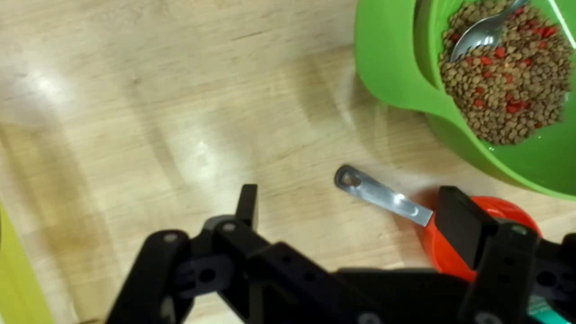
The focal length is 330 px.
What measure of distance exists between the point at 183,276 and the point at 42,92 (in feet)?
0.782

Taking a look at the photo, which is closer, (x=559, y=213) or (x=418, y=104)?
(x=418, y=104)

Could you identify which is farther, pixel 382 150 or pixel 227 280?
pixel 382 150

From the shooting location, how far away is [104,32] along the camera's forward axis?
25.7cm

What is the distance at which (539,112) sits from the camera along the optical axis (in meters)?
0.259

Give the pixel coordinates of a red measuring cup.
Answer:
(443,249)

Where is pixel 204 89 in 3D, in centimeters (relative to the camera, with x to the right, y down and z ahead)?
(-6.6, -5.8, 26.1)

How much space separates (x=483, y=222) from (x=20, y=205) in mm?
315

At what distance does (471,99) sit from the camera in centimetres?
25.2

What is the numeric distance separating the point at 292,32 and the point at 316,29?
0.062 ft

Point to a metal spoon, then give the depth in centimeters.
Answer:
[481, 36], 25.3 centimeters

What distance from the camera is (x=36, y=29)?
25.5cm

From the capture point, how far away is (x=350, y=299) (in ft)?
0.243

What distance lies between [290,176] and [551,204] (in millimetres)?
220

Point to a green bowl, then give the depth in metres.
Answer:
[389, 59], 0.183 metres

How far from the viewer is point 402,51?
18.0 cm

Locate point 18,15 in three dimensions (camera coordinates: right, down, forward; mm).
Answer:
(-208, -113, 254)

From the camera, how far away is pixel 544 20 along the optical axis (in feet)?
0.837

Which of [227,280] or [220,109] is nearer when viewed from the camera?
[227,280]

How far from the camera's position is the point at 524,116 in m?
0.259
